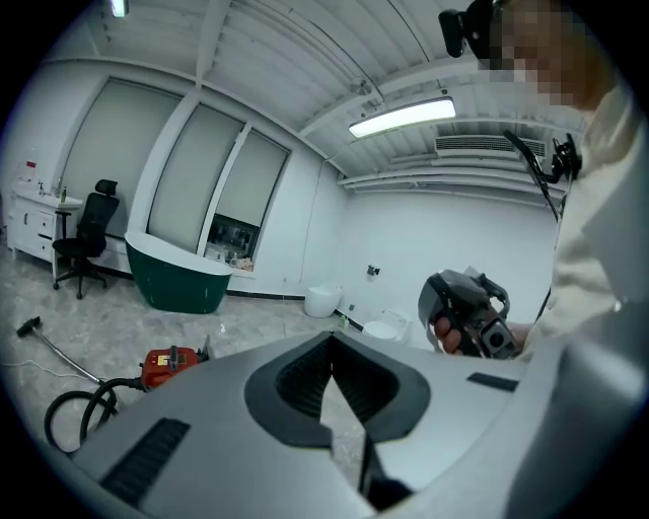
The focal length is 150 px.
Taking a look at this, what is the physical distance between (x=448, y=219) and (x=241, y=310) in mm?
3085

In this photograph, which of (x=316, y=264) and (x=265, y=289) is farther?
(x=316, y=264)

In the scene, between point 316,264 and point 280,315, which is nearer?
point 280,315

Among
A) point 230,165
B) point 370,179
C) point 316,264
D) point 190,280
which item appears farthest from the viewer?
point 316,264

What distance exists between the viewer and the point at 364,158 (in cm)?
237.6

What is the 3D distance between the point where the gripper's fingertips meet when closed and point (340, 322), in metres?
2.518

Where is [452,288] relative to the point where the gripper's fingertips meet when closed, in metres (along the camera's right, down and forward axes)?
(0.109, -0.026, 0.010)

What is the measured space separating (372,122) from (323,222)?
1884 mm

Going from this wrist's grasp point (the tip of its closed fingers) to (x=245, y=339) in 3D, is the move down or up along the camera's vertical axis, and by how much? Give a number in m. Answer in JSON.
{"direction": "down", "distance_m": 0.764}

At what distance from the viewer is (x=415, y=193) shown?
2187 millimetres

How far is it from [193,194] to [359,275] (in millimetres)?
2859

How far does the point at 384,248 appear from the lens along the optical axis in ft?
7.918

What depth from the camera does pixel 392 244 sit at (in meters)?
2.328

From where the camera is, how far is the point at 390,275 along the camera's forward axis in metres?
2.258

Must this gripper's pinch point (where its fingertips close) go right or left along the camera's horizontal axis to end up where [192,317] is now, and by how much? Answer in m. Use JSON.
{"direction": "left", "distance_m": 1.449}

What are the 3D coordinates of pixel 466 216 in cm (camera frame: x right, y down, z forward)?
(186.0, -57.6, 160.9)

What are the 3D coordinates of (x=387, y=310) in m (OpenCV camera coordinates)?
(0.792, 0.687, 1.913)

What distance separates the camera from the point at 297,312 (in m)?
2.409

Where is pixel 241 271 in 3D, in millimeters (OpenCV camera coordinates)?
(-1318, 183, 2159)

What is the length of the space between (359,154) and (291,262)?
222.8 cm

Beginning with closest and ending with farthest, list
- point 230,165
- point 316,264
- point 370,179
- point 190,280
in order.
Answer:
1. point 190,280
2. point 230,165
3. point 370,179
4. point 316,264

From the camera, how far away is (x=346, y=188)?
2.962 meters

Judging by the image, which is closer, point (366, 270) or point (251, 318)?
point (251, 318)

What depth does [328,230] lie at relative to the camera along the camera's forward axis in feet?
9.908

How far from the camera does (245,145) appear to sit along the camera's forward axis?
1860 mm

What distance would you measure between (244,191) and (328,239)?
5.709 ft

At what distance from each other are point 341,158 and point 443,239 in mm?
2205
